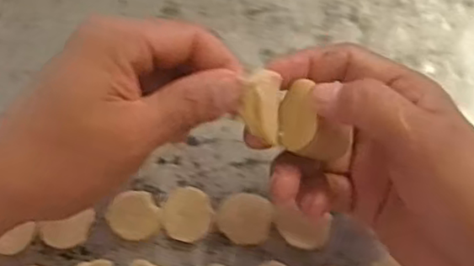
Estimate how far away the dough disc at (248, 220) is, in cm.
40.0
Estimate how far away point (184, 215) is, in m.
0.401
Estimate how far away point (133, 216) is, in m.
0.403
